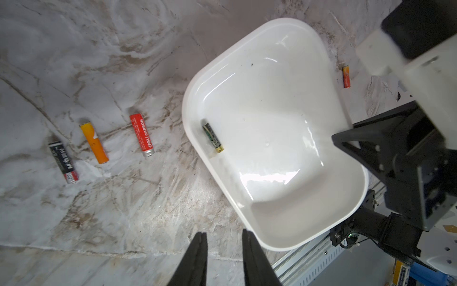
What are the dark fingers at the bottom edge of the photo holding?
The fingers at the bottom edge are not holding anything.
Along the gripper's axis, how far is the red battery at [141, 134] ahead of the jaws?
4.5 inches
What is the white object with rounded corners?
A white plastic tub
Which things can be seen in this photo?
There are several batteries, a white tub, a marbled surface, black gripper fingers and black robot equipment on the right.
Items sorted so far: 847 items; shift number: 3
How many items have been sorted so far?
847 items
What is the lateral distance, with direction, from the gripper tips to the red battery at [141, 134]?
3.9 inches left
